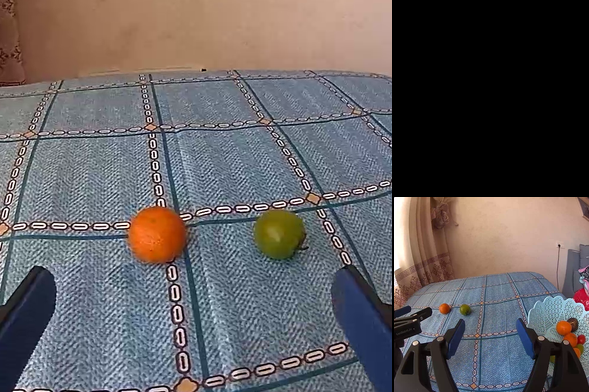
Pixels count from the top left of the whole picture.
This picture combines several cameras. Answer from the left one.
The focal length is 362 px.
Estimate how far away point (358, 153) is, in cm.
34.8
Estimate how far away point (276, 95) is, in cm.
46.0
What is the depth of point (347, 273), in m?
0.103
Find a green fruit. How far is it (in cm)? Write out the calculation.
Location: (278, 234)
Endpoints: (252, 235), (306, 235)
Size in pixels = 306 - 252 = 54 px
Physical size ~ 3.8 cm
Distance from the camera = focal length * physical size / size in pixels = 362 * 3.8 / 54 = 25.5 cm
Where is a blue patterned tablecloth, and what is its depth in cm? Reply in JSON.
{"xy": [89, 315], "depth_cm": 20.8}
